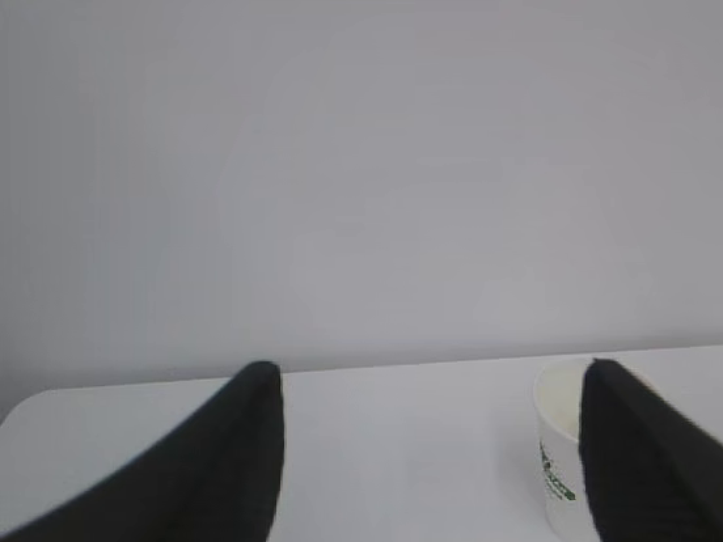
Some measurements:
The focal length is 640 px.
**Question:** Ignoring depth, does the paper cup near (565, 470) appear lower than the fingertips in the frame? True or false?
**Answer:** True.

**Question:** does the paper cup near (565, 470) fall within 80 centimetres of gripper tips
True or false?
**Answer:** True.

